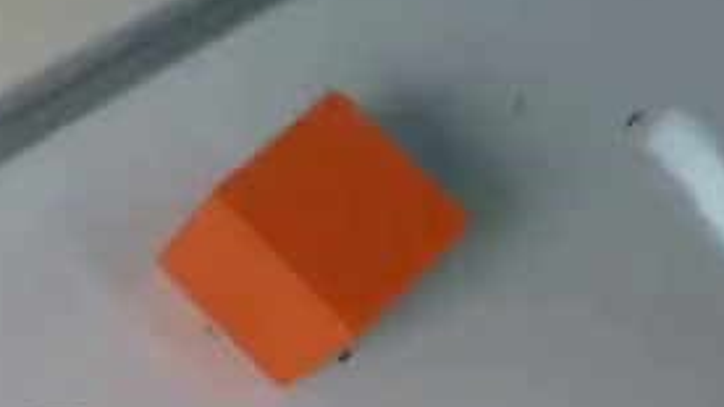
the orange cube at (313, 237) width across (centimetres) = 6.7
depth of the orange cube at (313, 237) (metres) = 0.393
